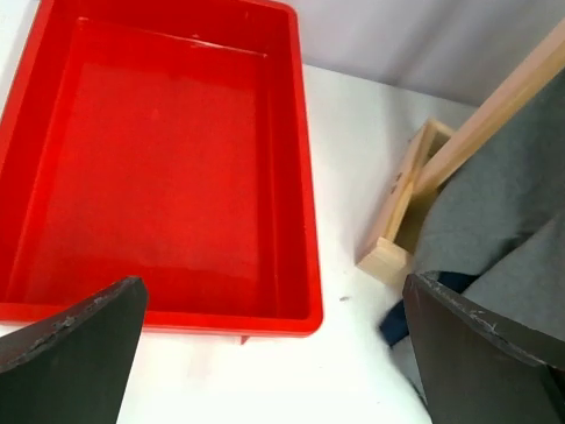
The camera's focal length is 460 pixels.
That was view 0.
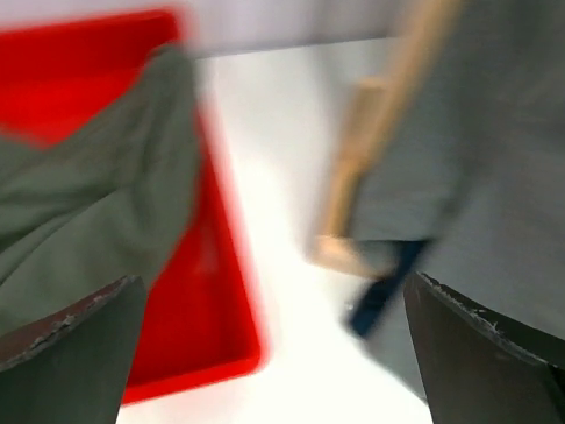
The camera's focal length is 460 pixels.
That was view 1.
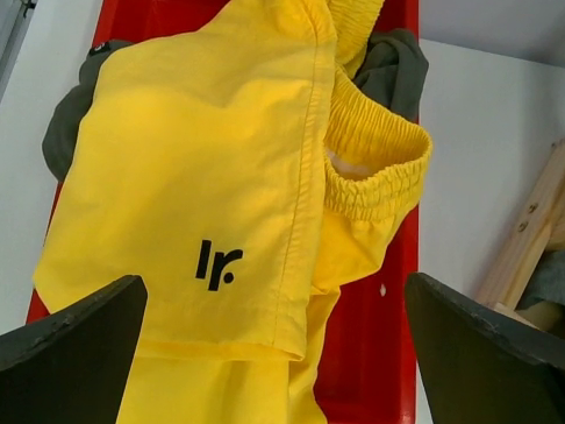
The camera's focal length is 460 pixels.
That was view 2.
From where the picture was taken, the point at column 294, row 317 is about 26 centimeters away.
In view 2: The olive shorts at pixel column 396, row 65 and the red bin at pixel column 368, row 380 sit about 27 centimeters from each other.
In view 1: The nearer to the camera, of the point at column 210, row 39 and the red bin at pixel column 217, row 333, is the red bin at pixel column 217, row 333.
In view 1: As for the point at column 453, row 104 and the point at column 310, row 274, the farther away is the point at column 310, row 274.
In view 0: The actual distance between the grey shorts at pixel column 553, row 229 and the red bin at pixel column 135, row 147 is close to 44 centimeters.
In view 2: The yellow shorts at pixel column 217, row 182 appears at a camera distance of 30 centimeters.
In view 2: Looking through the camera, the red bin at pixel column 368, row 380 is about 39 centimeters away.
